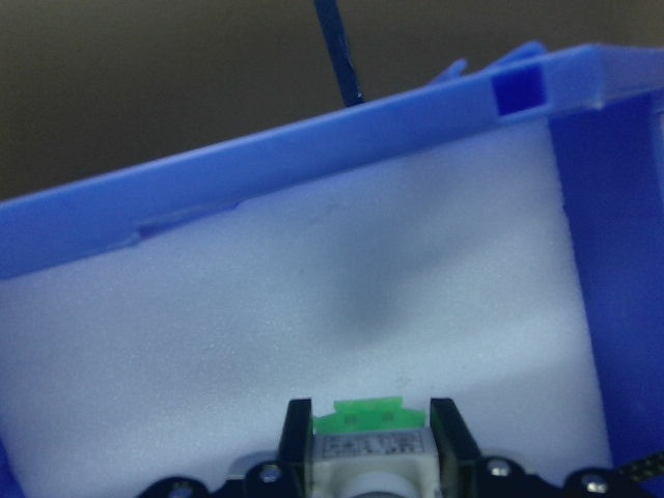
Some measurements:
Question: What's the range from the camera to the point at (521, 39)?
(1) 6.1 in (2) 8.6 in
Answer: (2) 8.6 in

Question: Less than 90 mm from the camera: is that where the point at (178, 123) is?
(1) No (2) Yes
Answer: (1) No

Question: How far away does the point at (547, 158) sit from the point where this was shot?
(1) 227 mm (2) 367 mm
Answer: (1) 227 mm

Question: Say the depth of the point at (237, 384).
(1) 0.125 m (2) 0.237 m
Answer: (2) 0.237 m

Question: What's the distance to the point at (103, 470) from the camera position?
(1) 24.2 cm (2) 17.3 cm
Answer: (1) 24.2 cm

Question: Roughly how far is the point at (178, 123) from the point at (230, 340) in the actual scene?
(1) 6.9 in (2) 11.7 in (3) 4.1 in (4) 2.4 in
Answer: (3) 4.1 in

